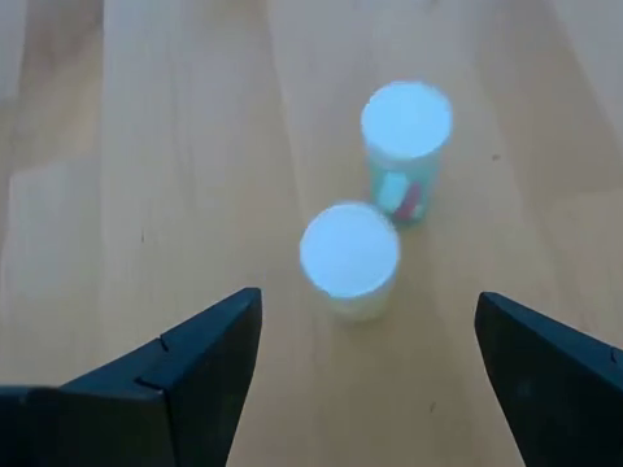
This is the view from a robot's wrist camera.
Which of the spot at (242, 441) and the spot at (131, 362) is the camera farther from? -> In terms of distance to the camera, between the spot at (242, 441) and the spot at (131, 362) the larger belongs to the spot at (242, 441).
Need the closer of the spot at (110, 42) and the spot at (584, 36) to the camera. -> Comparing the spot at (110, 42) and the spot at (584, 36), the smaller distance from the camera belongs to the spot at (584, 36).
please estimate depth for the spot at (75, 321) -> The depth of the spot at (75, 321) is 185 mm.
Estimate the camera's range to the spot at (606, 393). -> The spot at (606, 393) appears at a camera distance of 59 mm.
distance camera the spot at (361, 363) -> The spot at (361, 363) sits 160 mm from the camera.
If I drew a straight line from the spot at (75, 321) to the spot at (361, 363), how long would it be? -> The distance of the spot at (75, 321) from the spot at (361, 363) is about 124 mm.
If you measured straight from the spot at (606, 393) to the spot at (131, 362) with a ruler, what would you get? -> As the crow flies, the spot at (606, 393) to the spot at (131, 362) is 72 mm.
